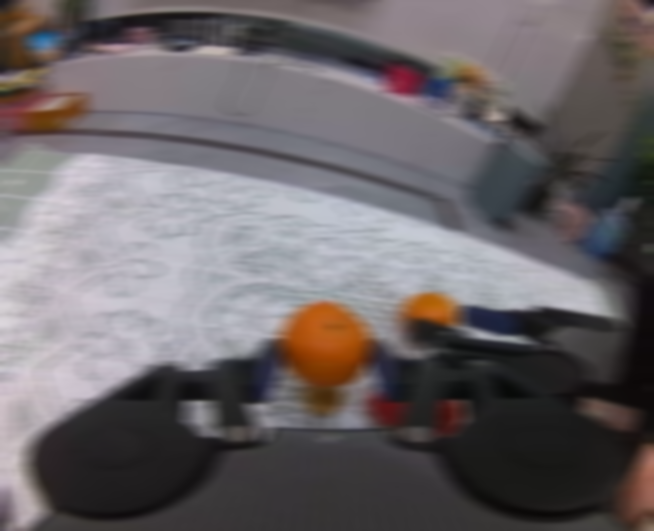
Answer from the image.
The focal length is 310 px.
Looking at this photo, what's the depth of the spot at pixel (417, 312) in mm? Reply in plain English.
Measured from the camera, the spot at pixel (417, 312) is 235 mm away.
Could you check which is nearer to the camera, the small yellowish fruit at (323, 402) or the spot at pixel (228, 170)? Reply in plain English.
Of the spot at pixel (228, 170) and the small yellowish fruit at (323, 402), the one nearer the lens is the small yellowish fruit at (323, 402).
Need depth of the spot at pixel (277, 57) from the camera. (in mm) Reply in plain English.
The spot at pixel (277, 57) sits 1128 mm from the camera.
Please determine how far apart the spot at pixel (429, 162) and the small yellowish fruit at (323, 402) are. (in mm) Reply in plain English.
The estimated distance from the small yellowish fruit at (323, 402) to the spot at pixel (429, 162) is 1449 mm.
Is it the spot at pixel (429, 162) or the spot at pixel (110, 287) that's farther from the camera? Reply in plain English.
Seen from the camera, of the spot at pixel (429, 162) and the spot at pixel (110, 287) the further one is the spot at pixel (429, 162).
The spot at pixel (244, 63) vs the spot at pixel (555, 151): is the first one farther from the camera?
nope
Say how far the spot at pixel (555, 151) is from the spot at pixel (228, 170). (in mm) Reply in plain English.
The spot at pixel (555, 151) and the spot at pixel (228, 170) sit about 1826 mm from each other.
